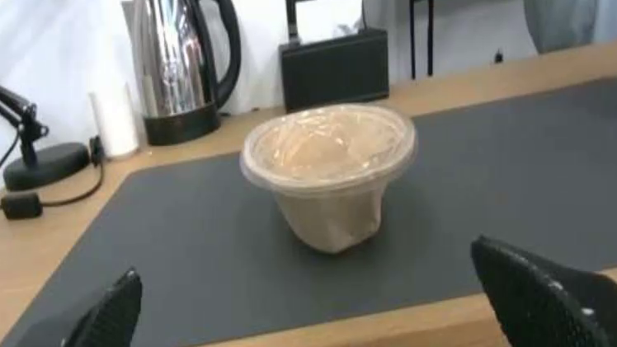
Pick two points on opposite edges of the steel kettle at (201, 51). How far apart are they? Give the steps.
Real size ≈ 19.6 cm
Edge pixels: (134, 58), (240, 47)
Size in the image = √((240 − 134)² + (58 − 47)²) = 107 px
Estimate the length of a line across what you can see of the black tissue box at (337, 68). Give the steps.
Real size ≈ 19.4 cm
Edge pixels: (282, 76), (387, 61)
Size in the image = √((387 − 282)² + (76 − 61)²) = 106 px
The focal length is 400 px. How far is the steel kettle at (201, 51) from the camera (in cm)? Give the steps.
Distance from the camera = focal length × real size ÷ size in the image = 400 × 19.6 ÷ 107 = 73.3 cm
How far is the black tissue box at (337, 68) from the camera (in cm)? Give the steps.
Distance from the camera = focal length × real size ÷ size in the image = 400 × 19.4 ÷ 106 = 73.2 cm
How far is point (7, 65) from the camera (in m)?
0.860
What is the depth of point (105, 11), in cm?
82.1
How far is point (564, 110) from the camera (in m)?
0.518
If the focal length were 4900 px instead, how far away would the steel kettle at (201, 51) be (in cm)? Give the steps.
Distance from the camera = focal length × real size ÷ size in the image = 4900 × 19.6 ÷ 107 = 897.6 cm
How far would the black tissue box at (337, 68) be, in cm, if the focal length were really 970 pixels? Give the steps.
Distance from the camera = focal length × real size ÷ size in the image = 970 × 19.4 ÷ 106 = 177.5 cm
